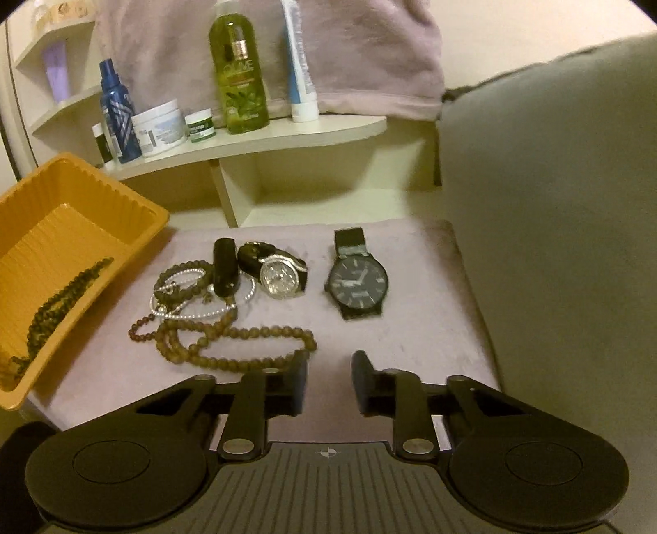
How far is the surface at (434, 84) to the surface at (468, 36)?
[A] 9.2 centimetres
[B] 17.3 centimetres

[A]

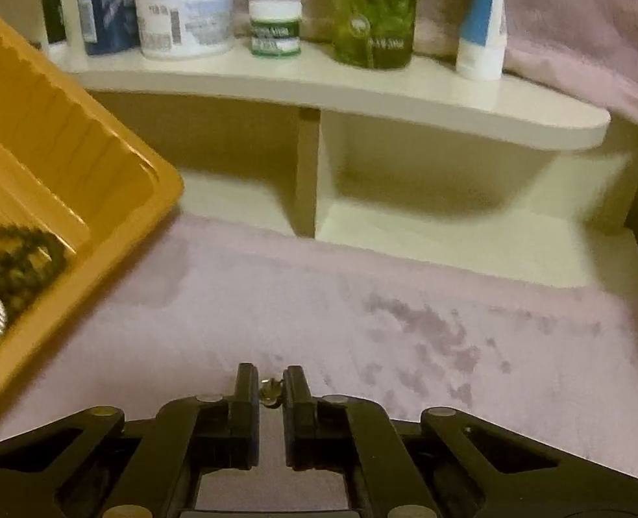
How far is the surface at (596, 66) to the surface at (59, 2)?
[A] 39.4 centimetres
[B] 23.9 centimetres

[A]

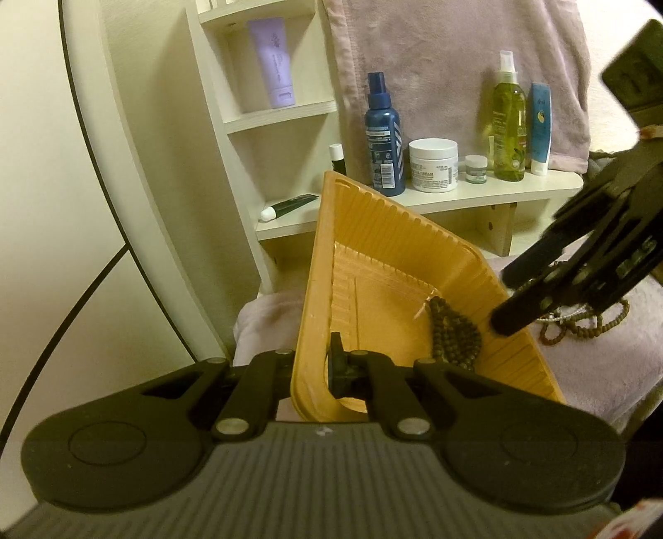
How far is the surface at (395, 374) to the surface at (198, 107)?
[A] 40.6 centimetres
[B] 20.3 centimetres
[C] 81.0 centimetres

[A]

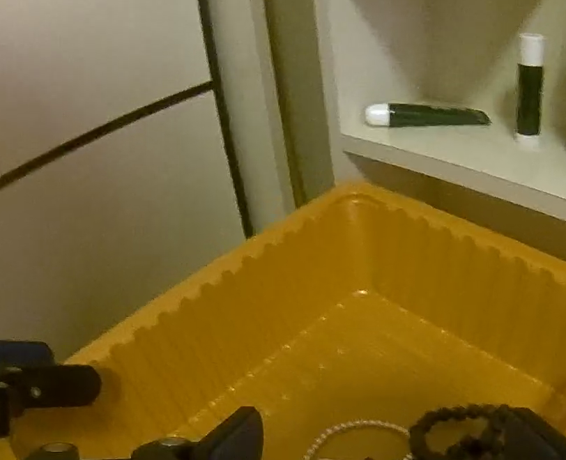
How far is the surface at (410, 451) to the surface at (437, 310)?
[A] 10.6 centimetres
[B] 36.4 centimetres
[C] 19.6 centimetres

[A]

